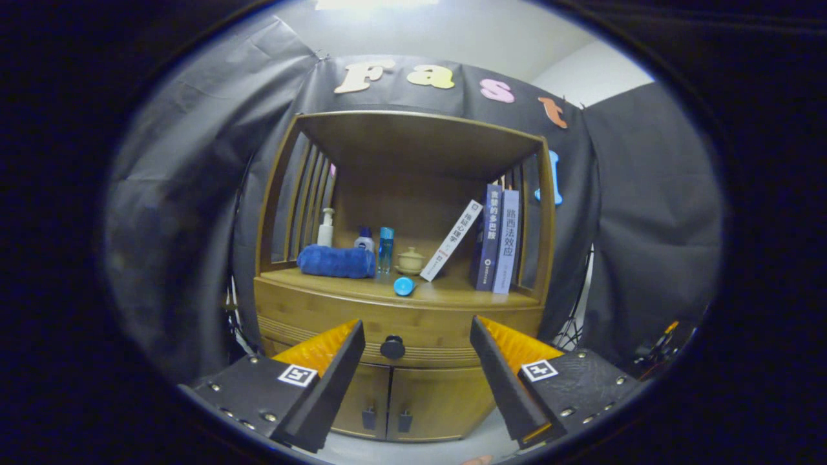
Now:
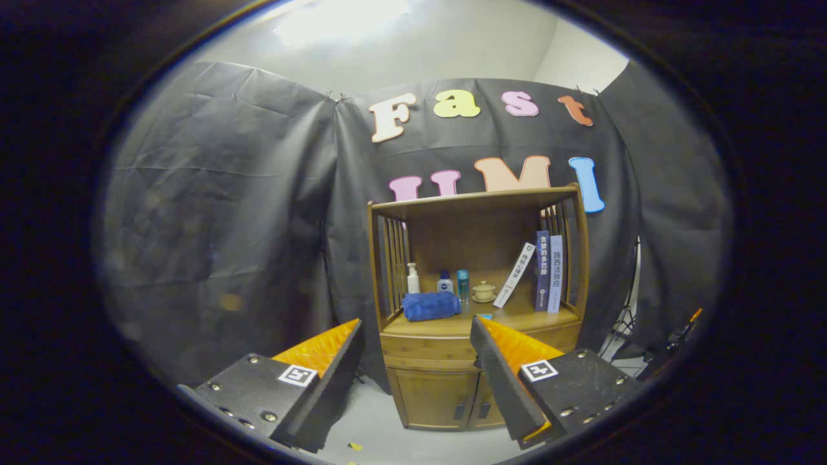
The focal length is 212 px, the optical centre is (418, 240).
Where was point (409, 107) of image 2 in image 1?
[385, 70]
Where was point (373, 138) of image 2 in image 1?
[336, 89]
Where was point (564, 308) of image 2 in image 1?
[515, 290]
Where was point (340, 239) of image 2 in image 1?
[261, 176]
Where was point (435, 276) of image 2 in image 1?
[354, 233]
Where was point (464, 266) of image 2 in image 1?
[392, 226]
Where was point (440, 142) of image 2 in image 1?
[401, 100]
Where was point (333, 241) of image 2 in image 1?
[253, 177]
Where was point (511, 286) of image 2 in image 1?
[446, 252]
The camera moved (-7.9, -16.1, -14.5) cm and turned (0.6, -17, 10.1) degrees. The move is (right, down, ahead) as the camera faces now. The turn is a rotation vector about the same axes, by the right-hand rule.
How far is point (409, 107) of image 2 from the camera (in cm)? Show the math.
Same point in image 1: (385, 70)
Lens distortion: too large to triangulate
Depth: about 98.6 cm
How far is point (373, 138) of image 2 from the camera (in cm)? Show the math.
Same point in image 1: (336, 89)
Lens distortion: too large to triangulate
Depth: about 100.2 cm
